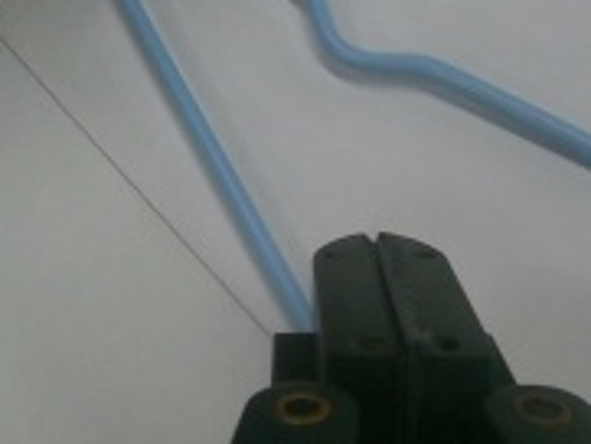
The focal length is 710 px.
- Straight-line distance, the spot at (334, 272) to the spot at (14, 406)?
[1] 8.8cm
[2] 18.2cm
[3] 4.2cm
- 1
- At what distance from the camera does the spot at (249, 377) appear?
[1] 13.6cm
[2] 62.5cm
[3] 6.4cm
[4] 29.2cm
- 1
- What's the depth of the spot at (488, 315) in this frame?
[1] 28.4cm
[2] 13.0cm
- 2
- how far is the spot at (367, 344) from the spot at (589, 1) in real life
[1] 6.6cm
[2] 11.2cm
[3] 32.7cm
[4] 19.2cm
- 2
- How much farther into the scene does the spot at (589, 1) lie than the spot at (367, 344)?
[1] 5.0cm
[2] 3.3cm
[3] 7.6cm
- 3
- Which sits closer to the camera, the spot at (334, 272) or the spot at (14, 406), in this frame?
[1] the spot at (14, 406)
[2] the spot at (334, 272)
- 2
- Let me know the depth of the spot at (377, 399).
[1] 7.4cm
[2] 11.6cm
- 1
